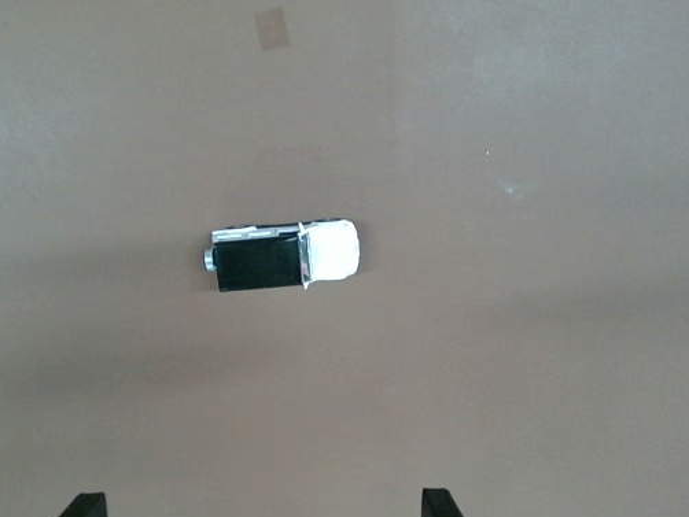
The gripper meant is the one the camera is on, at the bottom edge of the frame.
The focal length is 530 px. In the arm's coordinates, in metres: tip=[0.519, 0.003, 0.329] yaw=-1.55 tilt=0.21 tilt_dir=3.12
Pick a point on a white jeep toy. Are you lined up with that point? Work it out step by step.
White jeep toy: pixel (279, 258)
Spot straight below the gripper: (291, 273)
Error right in the image ≈ -0.010 m
Error up in the image ≈ 0.013 m
Image right, in the arm's axes = (cos(yaw), sin(yaw)) = (cos(-1.55), sin(-1.55)) = (0.021, -1.000)
Image up, in the arm's axes = (-sin(yaw), cos(yaw)) = (1.000, 0.021)
Move = error right × image right + error up × image up = -0.010 × (0.021, -1.000) + 0.013 × (1.000, 0.021) = (0.013, 0.010) m
Target = tip + move = (0.519, 0.003) + (0.013, 0.010) = (0.532, 0.013) m
Length of the move = √(0.013² + 0.010²) = 0.016 m
Lined up (within 0.02 m)? 0.016 < 0.02, so yes
